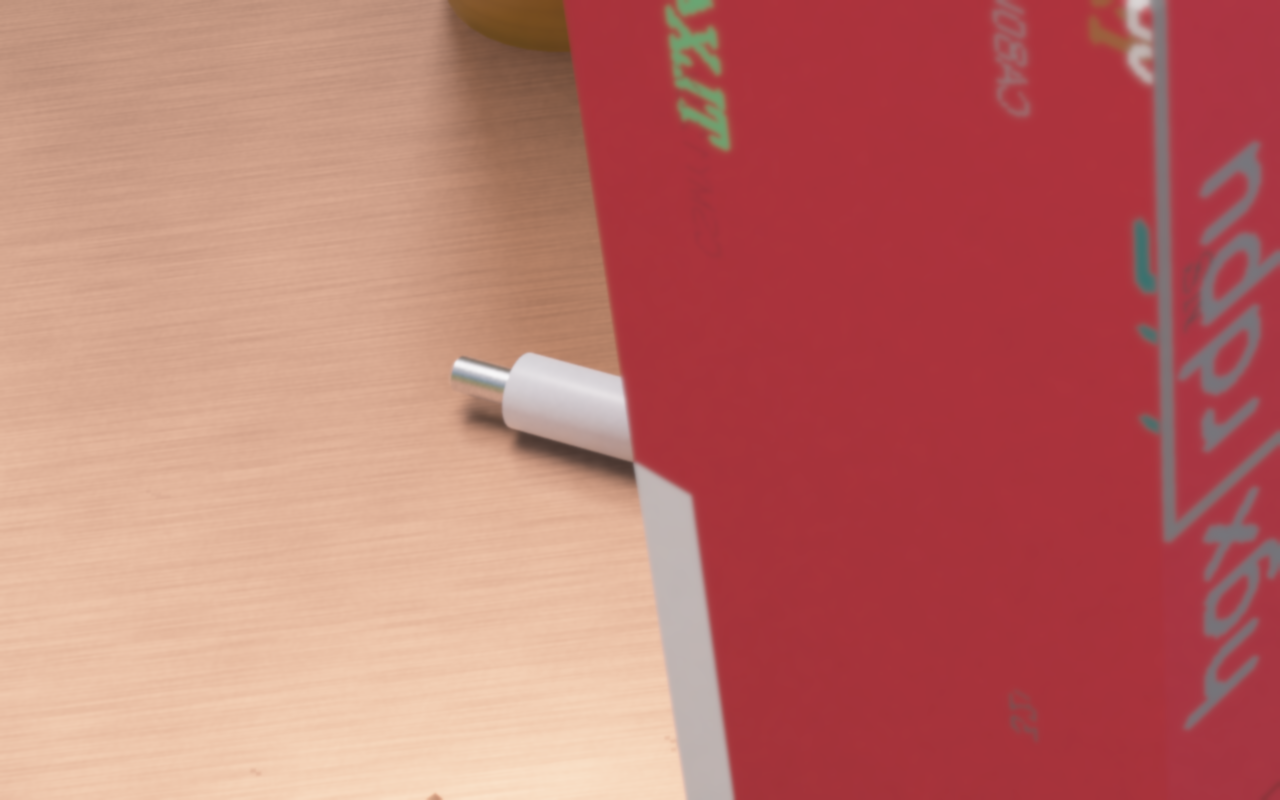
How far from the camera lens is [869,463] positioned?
344 mm

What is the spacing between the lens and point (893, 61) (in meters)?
0.306

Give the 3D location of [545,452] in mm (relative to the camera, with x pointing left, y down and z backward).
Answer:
(14, 8, -549)

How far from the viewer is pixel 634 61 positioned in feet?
1.095

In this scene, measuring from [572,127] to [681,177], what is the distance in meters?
0.265

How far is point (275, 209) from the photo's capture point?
59.6 cm

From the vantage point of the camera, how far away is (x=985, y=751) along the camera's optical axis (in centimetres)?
35.8

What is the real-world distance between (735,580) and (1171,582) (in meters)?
0.063

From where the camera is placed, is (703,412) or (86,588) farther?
(86,588)

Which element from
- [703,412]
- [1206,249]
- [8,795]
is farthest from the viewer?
[8,795]

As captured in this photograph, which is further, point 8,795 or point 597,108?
point 8,795

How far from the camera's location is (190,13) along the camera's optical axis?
0.635 metres

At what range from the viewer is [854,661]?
36.6 cm

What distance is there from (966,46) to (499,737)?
9.00 inches

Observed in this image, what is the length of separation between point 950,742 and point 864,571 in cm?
2.0

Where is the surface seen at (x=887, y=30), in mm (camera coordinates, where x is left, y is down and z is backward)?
(-20, -29, -304)

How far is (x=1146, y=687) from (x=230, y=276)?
10.96 inches

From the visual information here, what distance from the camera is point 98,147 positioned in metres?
0.612

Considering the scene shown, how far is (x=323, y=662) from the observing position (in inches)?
20.63

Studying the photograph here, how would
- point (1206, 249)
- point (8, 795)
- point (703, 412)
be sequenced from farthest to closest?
point (8, 795) → point (703, 412) → point (1206, 249)

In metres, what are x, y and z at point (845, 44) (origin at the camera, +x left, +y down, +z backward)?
(-0.017, -0.029, -0.310)

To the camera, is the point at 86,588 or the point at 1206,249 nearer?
the point at 1206,249

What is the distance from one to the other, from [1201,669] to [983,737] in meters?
0.030
